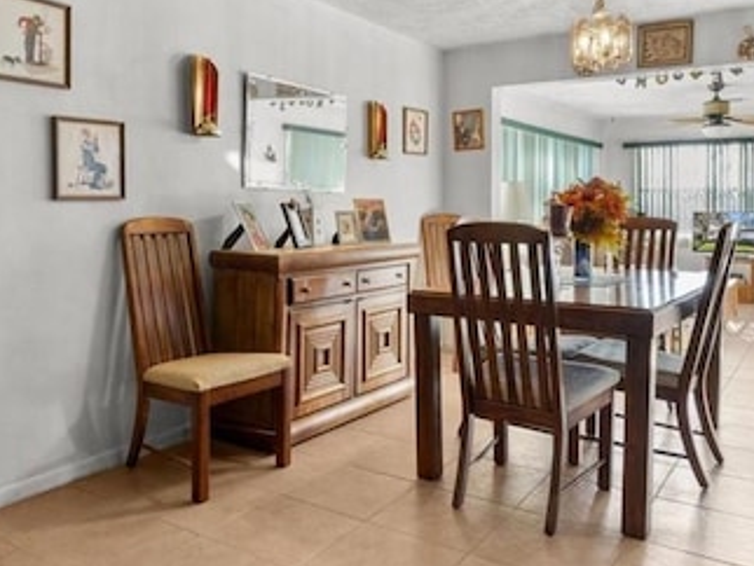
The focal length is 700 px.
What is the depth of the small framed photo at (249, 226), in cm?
378.7
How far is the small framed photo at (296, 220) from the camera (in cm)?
401.6
